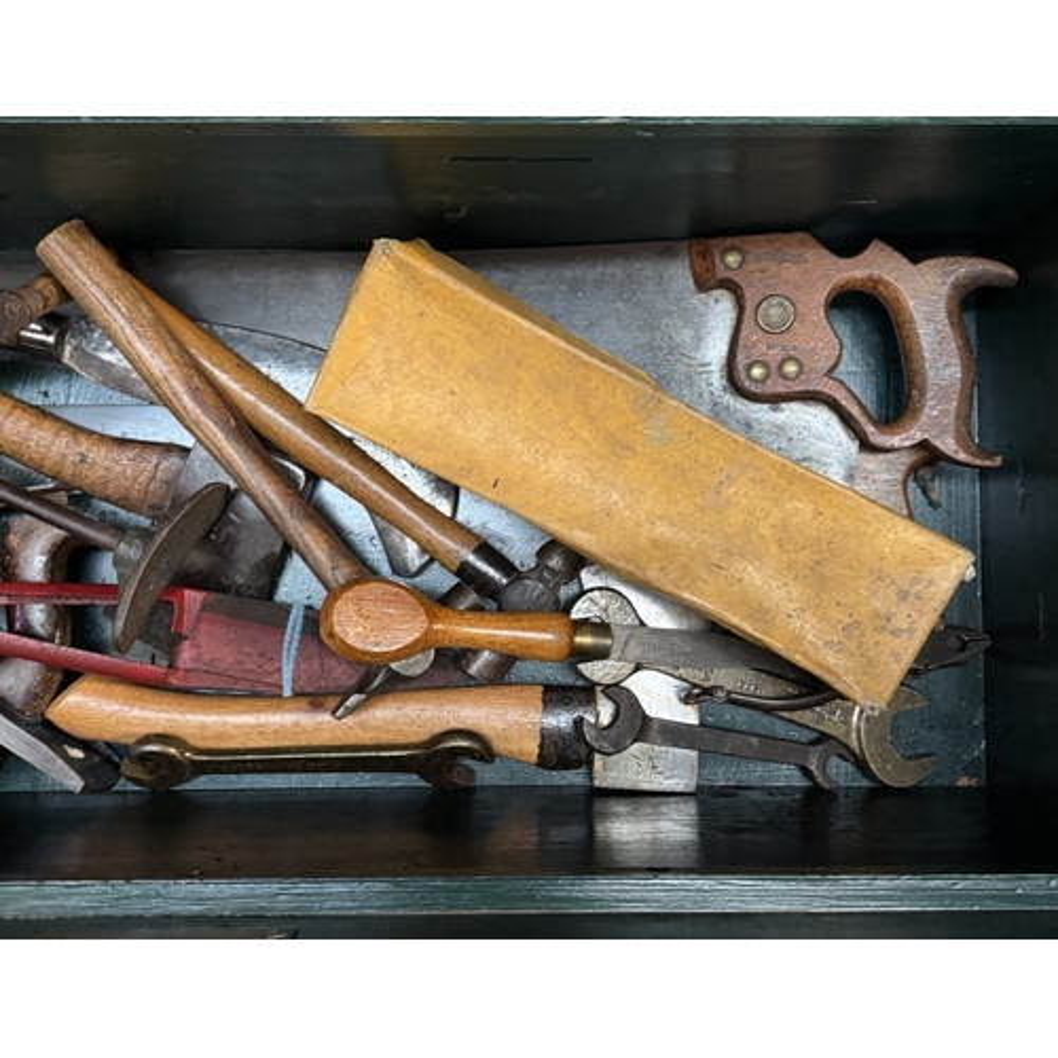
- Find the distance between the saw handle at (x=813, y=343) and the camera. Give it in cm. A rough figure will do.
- 91 cm.
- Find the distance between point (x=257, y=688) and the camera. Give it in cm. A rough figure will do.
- 89 cm.
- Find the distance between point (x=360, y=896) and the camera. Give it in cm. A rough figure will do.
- 79 cm.
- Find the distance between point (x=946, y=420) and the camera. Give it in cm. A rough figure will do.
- 90 cm.
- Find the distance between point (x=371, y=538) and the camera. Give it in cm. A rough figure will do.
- 94 cm.
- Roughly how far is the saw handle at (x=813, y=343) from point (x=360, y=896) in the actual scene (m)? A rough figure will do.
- 0.34 m.
